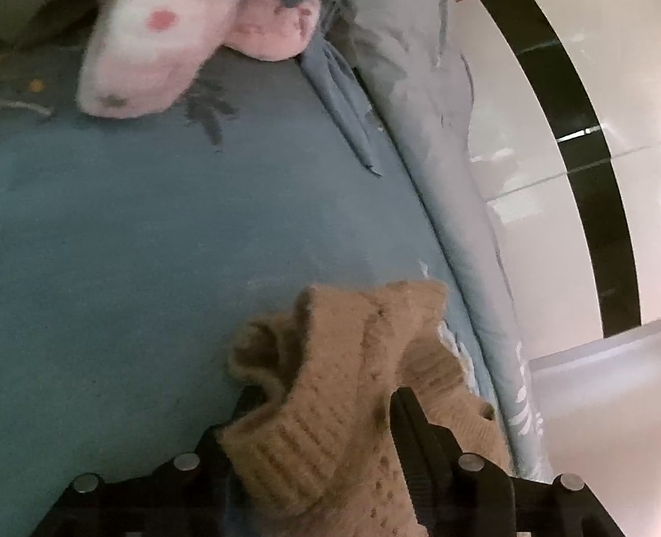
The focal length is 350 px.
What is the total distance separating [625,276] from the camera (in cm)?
145.3

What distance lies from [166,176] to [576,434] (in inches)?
117.56

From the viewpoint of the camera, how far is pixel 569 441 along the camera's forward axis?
1.974 meters

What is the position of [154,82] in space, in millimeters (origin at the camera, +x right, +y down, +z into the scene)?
(-54, -60, 89)

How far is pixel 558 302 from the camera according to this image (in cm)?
166.5

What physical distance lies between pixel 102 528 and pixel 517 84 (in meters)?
1.927

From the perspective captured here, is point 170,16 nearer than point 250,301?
Yes

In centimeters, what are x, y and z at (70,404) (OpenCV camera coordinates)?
(-6.6, 3.3, 6.6)

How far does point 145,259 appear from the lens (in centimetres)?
10.3

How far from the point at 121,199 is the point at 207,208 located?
41mm

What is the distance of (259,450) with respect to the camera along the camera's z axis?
3.09 inches

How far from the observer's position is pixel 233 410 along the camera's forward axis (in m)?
0.112

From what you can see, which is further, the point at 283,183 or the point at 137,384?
the point at 283,183

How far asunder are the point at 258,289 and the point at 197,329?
0.133ft

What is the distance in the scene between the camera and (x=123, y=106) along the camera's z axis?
0.301 feet

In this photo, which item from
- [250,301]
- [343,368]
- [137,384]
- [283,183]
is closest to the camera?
[137,384]

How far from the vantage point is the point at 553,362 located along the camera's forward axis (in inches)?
110.63
